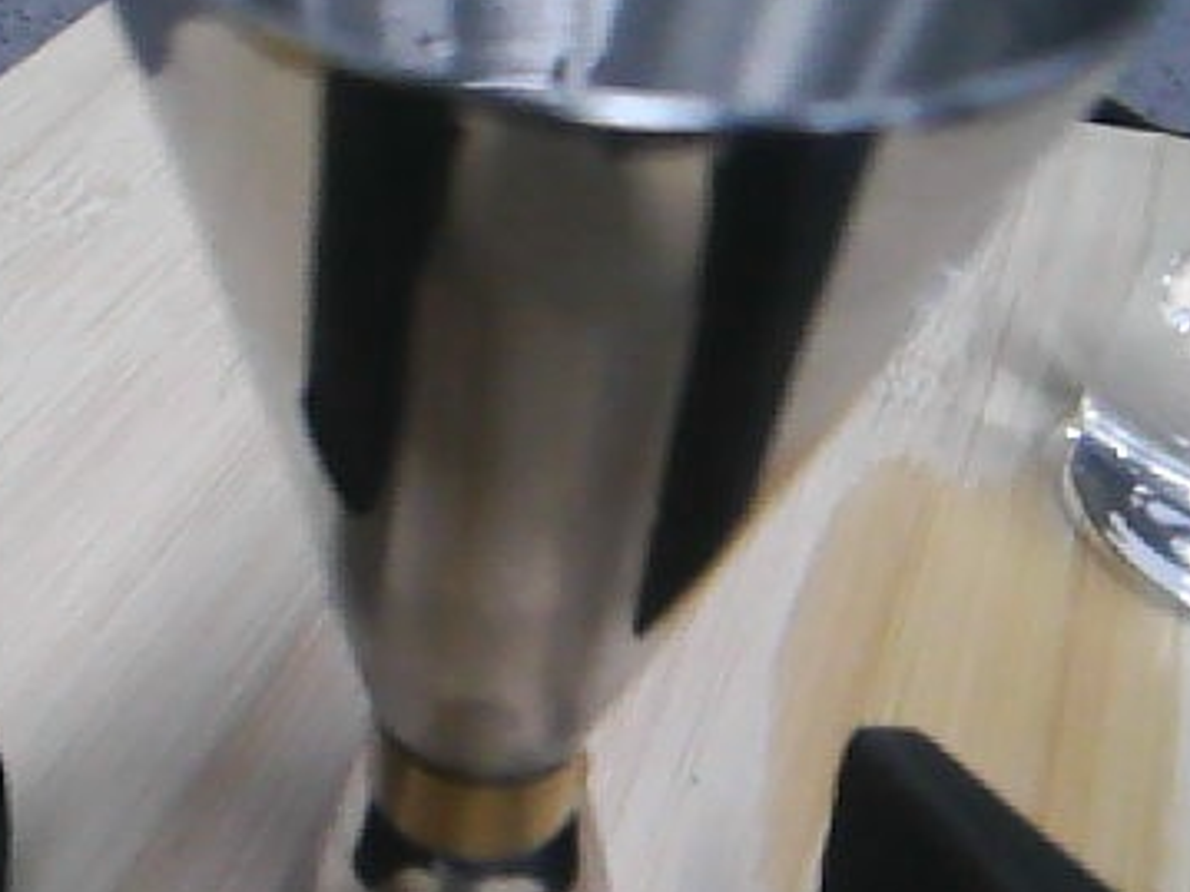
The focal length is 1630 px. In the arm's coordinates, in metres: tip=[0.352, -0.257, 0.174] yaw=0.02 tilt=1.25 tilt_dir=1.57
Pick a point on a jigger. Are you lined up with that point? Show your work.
Jigger: pixel (608, 18)
Where the gripper would land if lowered vertically: (423, 833)
Error right in the picture ≈ 0.006 m
Error up in the picture ≈ 0.014 m
Picture right, in the arm's axes = (cos(yaw), sin(yaw)) = (cos(0.02), sin(0.02)) = (1.000, 0.020)
Picture up, in the arm's axes = (-sin(yaw), cos(yaw)) = (-0.020, 1.000)
Move = error right × picture right + error up × picture up = 0.006 × (1.000, 0.020) + 0.014 × (-0.020, 1.000) = (0.006, 0.014) m
Goal = tip + move = (0.352, -0.257) + (0.006, 0.014) = (0.358, -0.243) m
Length of the move = √(0.006² + 0.014²) = 0.015 m
Lined up (within 0.02 m)? 0.015 < 0.02, so yes
